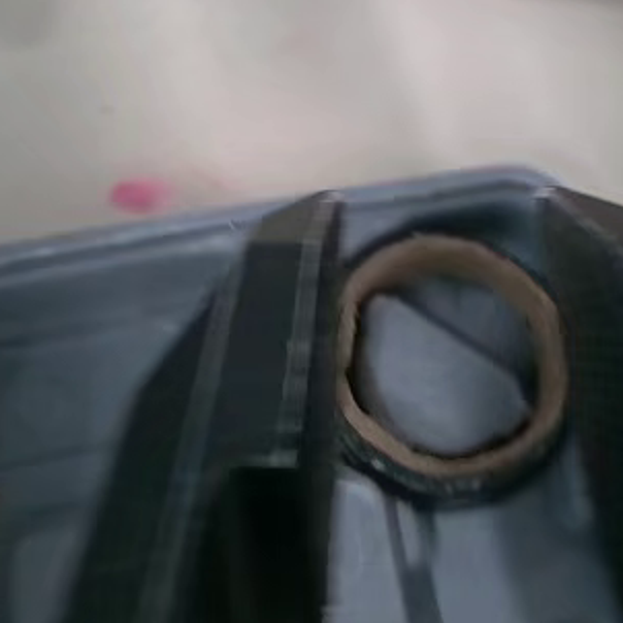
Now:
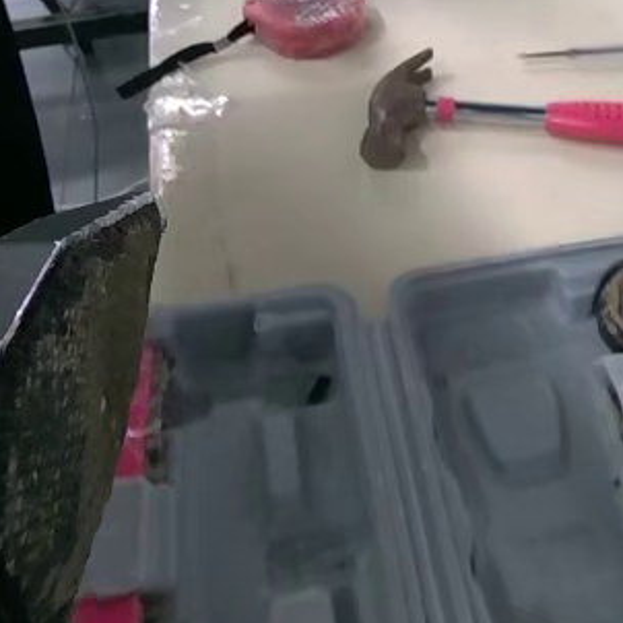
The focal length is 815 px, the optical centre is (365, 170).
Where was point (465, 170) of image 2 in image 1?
out of view
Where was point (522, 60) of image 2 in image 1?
out of view
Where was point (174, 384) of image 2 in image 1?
out of view
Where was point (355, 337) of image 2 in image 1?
out of view
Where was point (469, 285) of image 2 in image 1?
[54, 285]
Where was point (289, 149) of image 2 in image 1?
out of view
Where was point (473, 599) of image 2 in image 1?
out of view
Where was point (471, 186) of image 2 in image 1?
[153, 6]
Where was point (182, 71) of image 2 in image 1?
out of view
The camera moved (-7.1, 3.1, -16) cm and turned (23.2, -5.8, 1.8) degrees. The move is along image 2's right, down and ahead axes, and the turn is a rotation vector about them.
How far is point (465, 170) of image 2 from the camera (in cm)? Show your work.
Match in image 1: out of view, so can't triangulate
Estimated depth ≈ 34.4 cm
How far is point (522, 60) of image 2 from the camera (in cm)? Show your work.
Match in image 1: out of view, so can't triangulate
Estimated depth ≈ 40.2 cm
